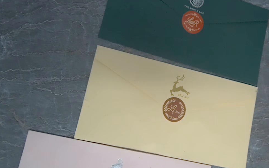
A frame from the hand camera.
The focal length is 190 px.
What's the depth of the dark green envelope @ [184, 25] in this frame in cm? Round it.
25 centimeters.
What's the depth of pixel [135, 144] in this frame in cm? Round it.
23 centimeters.
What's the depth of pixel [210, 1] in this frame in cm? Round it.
25 centimeters.
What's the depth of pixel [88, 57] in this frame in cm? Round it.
25 centimeters.
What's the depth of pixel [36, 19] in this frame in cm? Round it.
26 centimeters.
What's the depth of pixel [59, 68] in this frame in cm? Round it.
25 centimeters.
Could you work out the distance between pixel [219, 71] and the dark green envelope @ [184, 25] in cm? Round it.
8 centimeters.
